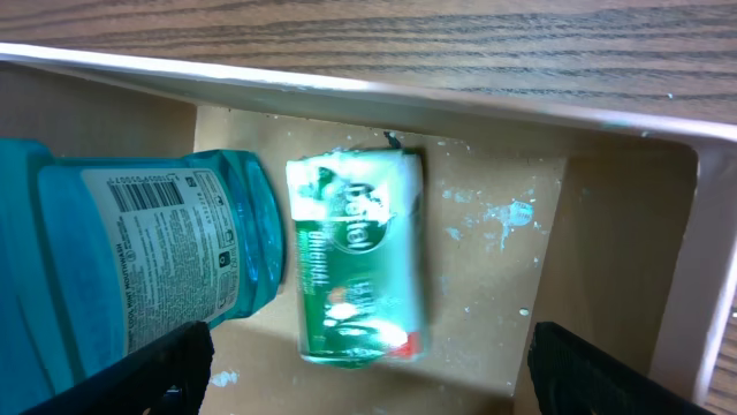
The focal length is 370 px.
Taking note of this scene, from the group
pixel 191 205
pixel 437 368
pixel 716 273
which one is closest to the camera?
pixel 716 273

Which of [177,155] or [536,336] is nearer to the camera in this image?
[536,336]

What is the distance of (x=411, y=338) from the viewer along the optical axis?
0.515 ft

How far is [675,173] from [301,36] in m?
0.158

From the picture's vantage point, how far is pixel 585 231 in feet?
0.416

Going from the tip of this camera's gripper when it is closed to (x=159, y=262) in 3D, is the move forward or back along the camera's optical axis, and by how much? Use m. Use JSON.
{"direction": "forward", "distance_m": 0.018}

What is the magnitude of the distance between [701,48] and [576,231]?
3.51 inches

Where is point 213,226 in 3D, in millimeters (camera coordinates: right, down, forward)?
(-56, 8, 138)

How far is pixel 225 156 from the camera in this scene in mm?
161

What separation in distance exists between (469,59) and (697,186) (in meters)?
0.111

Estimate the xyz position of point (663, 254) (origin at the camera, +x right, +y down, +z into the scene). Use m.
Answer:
(0.064, 0.010, 0.080)

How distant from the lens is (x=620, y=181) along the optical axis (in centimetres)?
10.7

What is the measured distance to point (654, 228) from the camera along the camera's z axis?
8.5cm

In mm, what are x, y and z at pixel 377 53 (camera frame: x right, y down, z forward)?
(6, -70, 172)

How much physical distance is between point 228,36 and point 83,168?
112 millimetres

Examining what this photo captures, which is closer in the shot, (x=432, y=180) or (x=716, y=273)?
(x=716, y=273)

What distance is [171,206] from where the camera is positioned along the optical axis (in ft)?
0.403

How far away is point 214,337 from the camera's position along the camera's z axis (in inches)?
8.16

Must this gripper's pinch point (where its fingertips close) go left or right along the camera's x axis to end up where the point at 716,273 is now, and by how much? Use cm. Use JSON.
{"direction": "right", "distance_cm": 6.1}

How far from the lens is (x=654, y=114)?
150 mm

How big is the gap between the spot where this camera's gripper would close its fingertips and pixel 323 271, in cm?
6.5

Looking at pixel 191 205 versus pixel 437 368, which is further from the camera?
pixel 437 368

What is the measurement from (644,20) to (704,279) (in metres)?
0.129

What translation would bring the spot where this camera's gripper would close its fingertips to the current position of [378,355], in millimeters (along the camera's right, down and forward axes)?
(6, 28, 63)

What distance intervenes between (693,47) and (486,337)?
0.145 m

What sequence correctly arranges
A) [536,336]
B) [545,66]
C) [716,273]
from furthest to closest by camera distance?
[545,66]
[536,336]
[716,273]

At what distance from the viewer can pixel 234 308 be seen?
15.1cm
